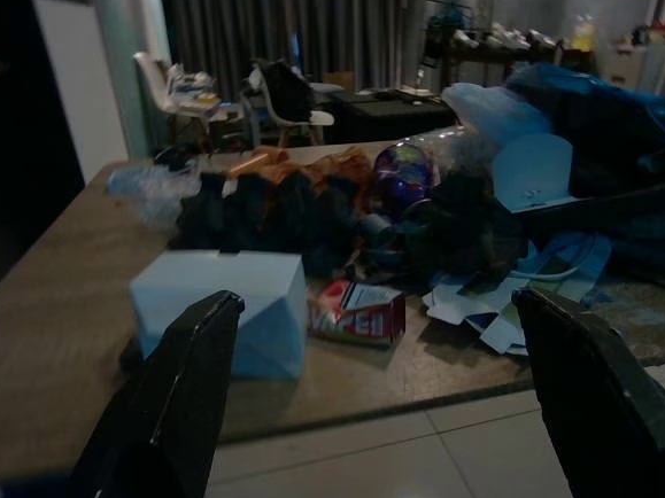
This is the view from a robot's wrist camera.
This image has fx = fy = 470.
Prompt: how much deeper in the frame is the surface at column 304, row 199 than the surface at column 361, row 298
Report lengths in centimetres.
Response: 6.7cm

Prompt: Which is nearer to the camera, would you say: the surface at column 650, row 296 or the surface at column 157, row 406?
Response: the surface at column 157, row 406

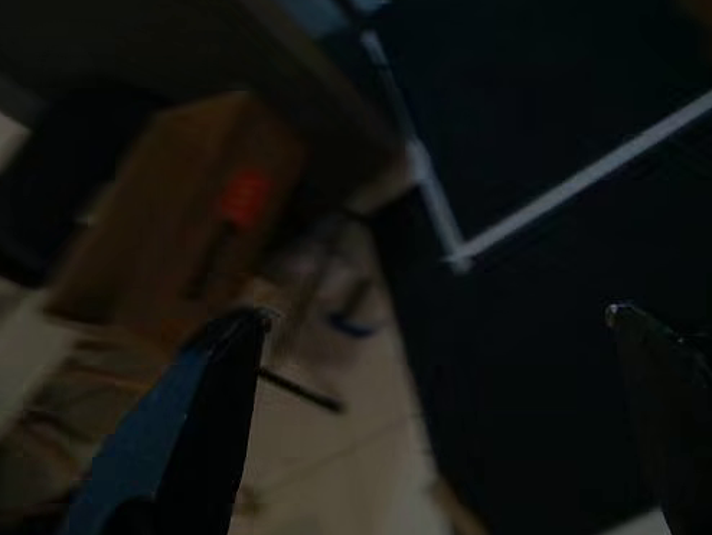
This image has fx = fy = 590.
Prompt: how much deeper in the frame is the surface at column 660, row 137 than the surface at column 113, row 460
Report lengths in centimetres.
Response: 90.9cm

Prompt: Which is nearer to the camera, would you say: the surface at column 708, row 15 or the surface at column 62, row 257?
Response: the surface at column 708, row 15

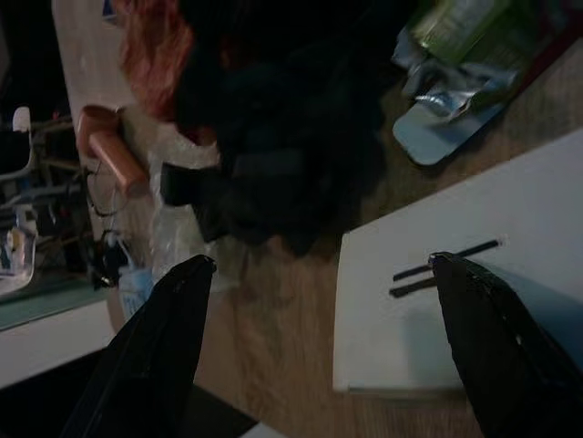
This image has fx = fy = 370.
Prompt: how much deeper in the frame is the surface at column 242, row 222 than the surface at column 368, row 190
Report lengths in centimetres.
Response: 3.1cm

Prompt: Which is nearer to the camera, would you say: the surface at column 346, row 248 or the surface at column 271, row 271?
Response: the surface at column 346, row 248

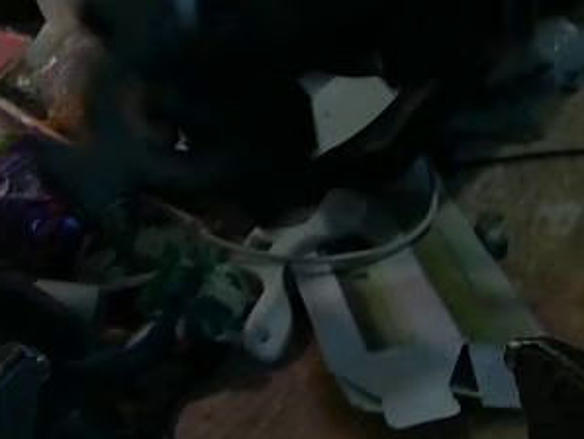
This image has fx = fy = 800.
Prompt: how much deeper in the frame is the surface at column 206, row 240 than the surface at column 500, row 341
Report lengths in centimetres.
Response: 4.9cm

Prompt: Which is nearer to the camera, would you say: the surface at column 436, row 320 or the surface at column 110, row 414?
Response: the surface at column 110, row 414

